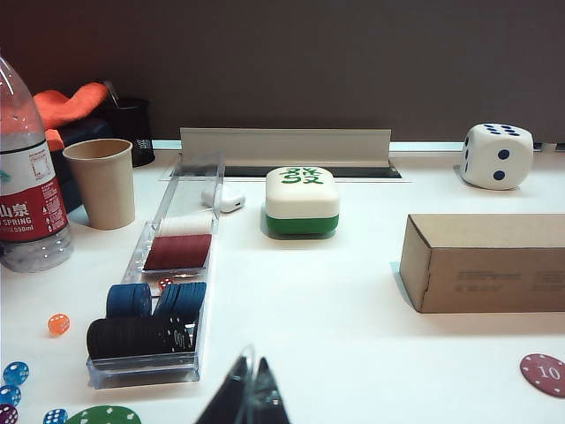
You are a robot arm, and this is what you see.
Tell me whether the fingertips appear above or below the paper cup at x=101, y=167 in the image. below
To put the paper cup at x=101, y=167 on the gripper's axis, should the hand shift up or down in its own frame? down
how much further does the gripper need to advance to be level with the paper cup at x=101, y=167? 345 mm
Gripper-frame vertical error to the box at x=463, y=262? down: 121 mm
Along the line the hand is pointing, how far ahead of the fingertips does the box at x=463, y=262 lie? 212 mm
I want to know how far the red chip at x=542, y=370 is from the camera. 301 mm
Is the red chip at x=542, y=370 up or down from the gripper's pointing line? down
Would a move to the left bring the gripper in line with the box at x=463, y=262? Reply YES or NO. NO
